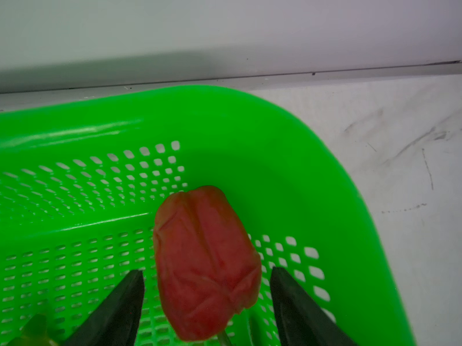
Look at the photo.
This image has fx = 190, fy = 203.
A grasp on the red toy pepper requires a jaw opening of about 5 centimetres.
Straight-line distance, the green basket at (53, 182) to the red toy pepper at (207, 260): 9 centimetres.
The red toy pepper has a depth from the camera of 10 centimetres.
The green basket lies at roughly 10 centimetres from the camera.
